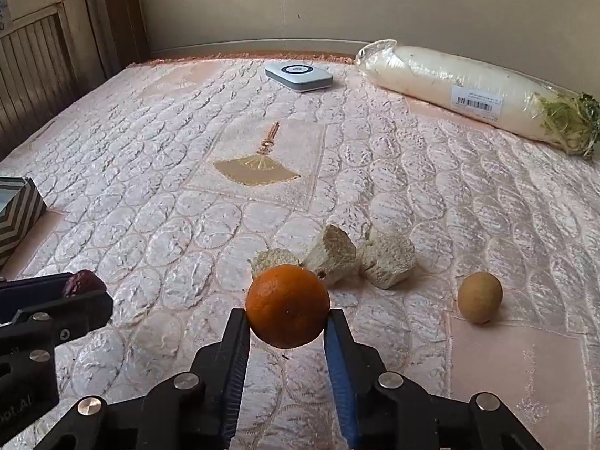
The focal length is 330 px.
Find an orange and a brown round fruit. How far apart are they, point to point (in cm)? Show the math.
Orange: pixel (288, 301), depth ≈ 10.8 cm
Brown round fruit: pixel (480, 292), depth ≈ 14.4 cm
Gap in the image plane ≈ 10.2 cm
Depth gap = 14.4 - 10.8 = 3.6 cm
Distance = √(gap in the image plane² + depth gap²) = √(10.2² + 3.6²) = 10.8 cm
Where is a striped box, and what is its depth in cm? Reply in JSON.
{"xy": [22, 211], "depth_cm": 21.8}
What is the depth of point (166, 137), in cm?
31.4
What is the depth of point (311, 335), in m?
0.112
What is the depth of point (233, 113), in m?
0.341
